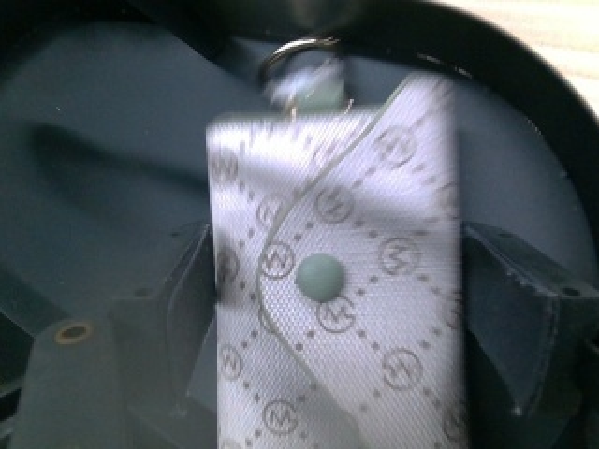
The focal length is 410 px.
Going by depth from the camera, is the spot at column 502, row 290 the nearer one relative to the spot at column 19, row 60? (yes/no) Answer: Yes.
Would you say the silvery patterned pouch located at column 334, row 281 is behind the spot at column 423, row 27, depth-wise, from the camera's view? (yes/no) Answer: No.
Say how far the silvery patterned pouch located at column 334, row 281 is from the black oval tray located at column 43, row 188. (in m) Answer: Between the silvery patterned pouch located at column 334, row 281 and the black oval tray located at column 43, row 188, the distance is 0.165 m.
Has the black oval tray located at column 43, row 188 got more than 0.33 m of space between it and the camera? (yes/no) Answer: No.
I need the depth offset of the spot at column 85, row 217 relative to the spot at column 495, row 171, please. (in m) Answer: Compared with the spot at column 495, row 171, the spot at column 85, row 217 is farther from the lens by 0.063 m.
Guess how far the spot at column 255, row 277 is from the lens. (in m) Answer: From the lens, the spot at column 255, row 277 is about 0.086 m away.
